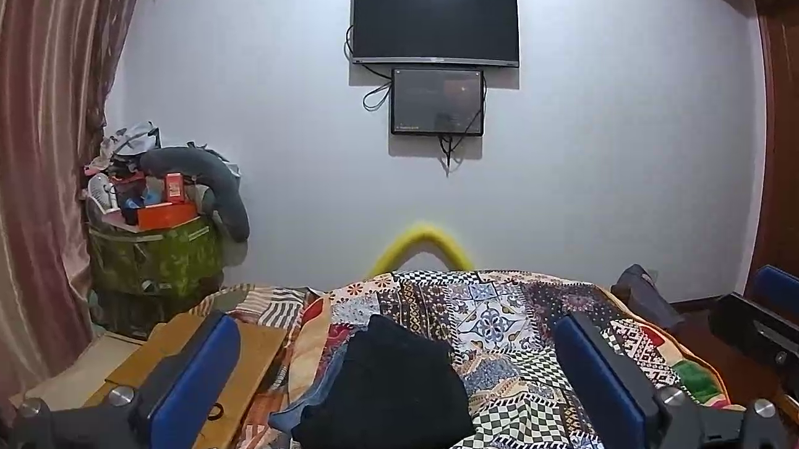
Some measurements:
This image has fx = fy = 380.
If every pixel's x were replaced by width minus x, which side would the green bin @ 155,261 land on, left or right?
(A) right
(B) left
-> A
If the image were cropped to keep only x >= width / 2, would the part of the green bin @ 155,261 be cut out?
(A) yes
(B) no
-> A
